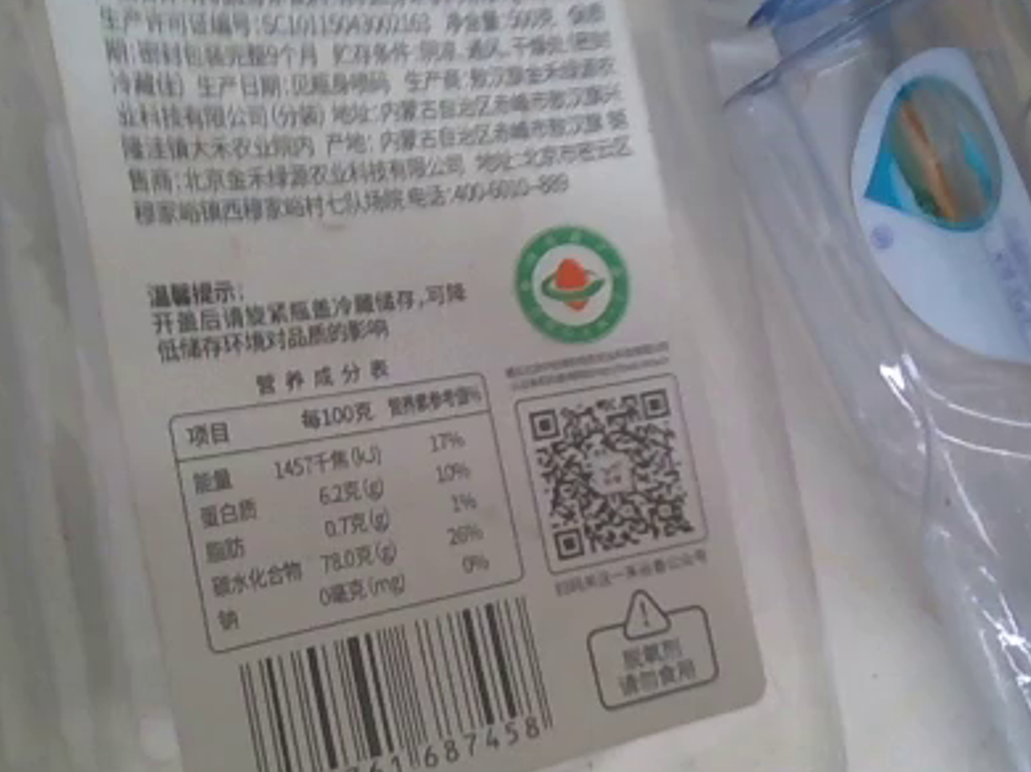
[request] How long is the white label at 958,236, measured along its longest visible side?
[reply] About 0.056 m.
